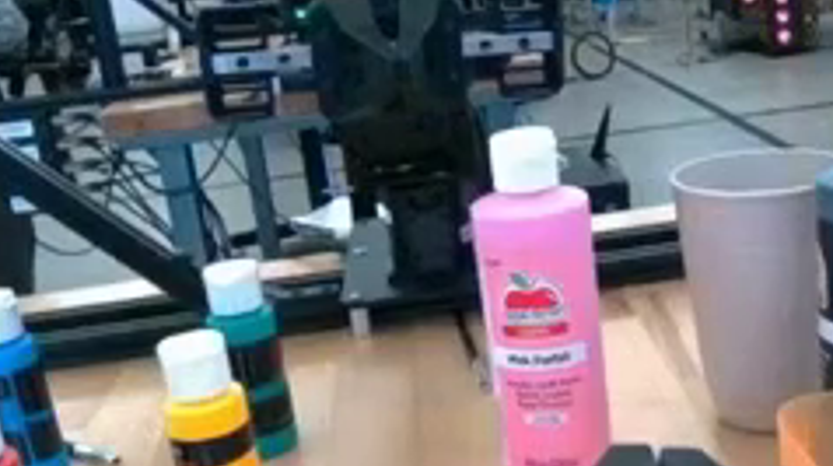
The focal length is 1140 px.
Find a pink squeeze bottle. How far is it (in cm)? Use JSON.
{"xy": [530, 218], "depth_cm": 45.8}
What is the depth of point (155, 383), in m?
0.70
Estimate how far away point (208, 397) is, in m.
0.46
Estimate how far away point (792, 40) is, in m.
5.12
